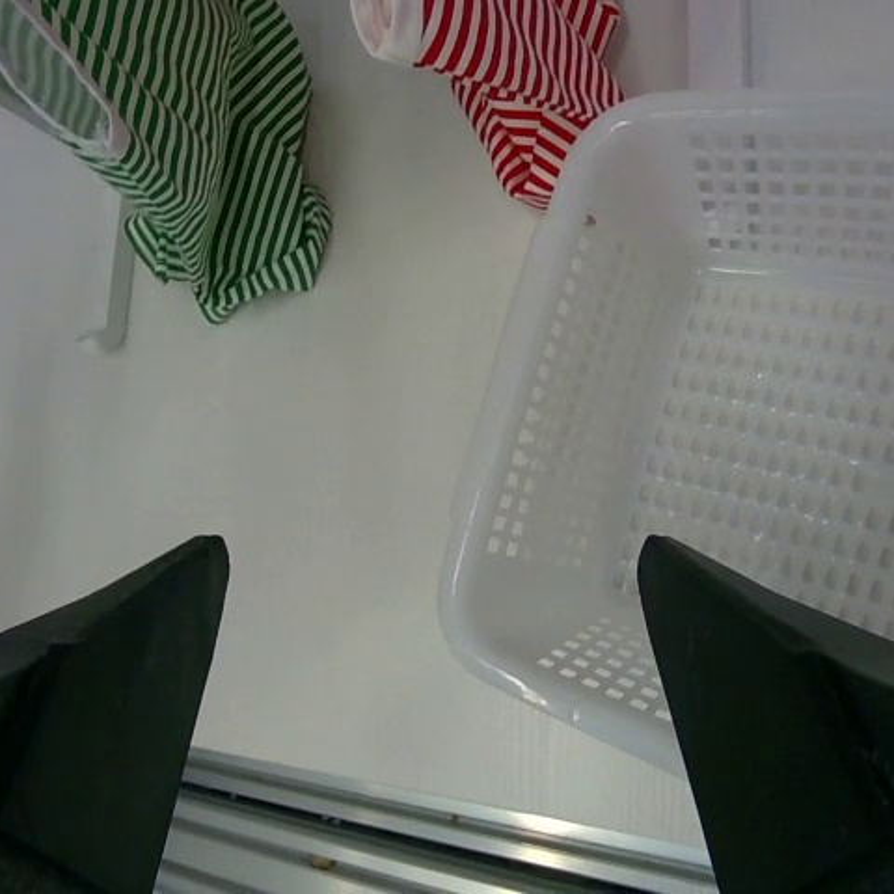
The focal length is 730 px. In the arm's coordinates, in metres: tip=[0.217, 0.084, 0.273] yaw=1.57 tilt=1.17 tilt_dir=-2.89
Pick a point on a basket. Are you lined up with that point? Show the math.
Basket: at (760, 364)
Going straight down, the gripper lands at: (698, 592)
Error right in the picture ≈ 0.041 m
Error up in the picture ≈ 0.114 m
Picture right, in the arm's axes = (cos(yaw), sin(yaw)) = (cos(1.57), sin(1.57)) = (0.001, 1.000)
Picture up, in the arm's axes = (-sin(yaw), cos(yaw)) = (-1.000, 0.001)
Move = error right × picture right + error up × picture up = 0.041 × (0.001, 1.000) + 0.114 × (-1.000, 0.001) = (-0.114, 0.041) m
New position = tip + move = (0.217, 0.084) + (-0.114, 0.041) = (0.103, 0.125) m
Length of the move = √((-0.114)² + 0.041²) = 0.121 m
Lined up (within 0.02 m)? 0.121 ≥ 0.02, so no
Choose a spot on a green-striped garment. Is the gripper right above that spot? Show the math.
Green-striped garment: at (177, 97)
Going straight down, the gripper lands at: (698, 592)
Error right in the picture ≈ -0.230 m
Error up in the picture ≈ 0.279 m
Picture right, in the arm's axes = (cos(yaw), sin(yaw)) = (cos(1.57), sin(1.57)) = (0.001, 1.000)
Picture up, in the arm's axes = (-sin(yaw), cos(yaw)) = (-1.000, 0.001)
Move = error right × picture right + error up × picture up = -0.230 × (0.001, 1.000) + 0.279 × (-1.000, 0.001) = (-0.279, -0.230) m
New position = tip + move = (0.217, 0.084) + (-0.279, -0.230) = (-0.062, -0.146) m
Length of the move = √((-0.279)² + (-0.230)²) = 0.362 m
Lined up (within 0.02 m)? 0.362 ≥ 0.02, so no
